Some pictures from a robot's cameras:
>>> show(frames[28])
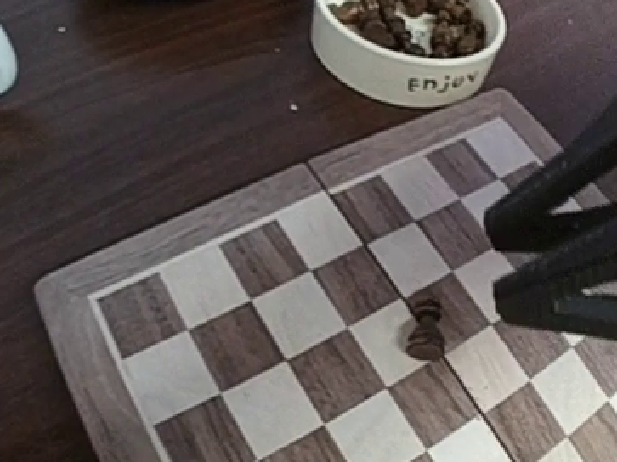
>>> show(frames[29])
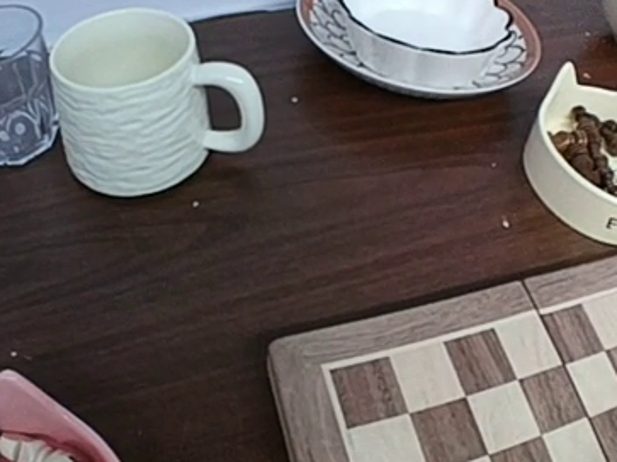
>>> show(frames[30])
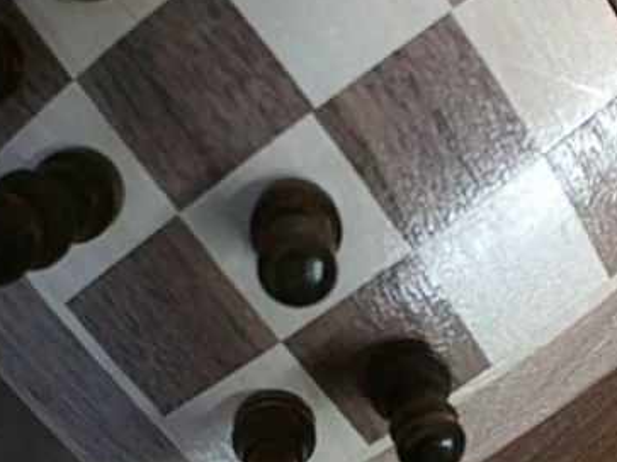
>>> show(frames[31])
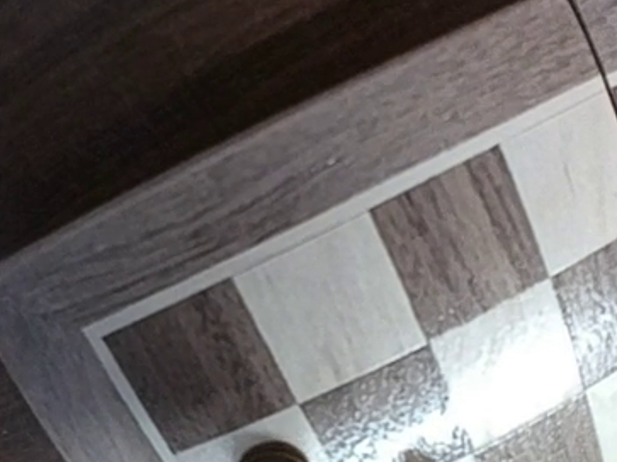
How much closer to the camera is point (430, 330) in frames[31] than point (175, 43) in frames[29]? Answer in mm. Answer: 226 mm
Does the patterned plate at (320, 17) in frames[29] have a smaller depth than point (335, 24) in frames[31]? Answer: no
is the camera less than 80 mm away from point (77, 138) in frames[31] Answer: no
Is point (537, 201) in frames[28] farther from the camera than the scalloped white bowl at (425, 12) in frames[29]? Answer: no
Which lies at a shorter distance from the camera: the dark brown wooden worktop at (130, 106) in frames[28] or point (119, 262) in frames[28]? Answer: point (119, 262) in frames[28]
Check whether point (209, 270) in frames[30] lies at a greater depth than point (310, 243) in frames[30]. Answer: yes
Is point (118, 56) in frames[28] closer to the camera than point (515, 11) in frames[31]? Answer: no
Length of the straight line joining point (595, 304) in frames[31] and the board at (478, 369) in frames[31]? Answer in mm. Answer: 31 mm
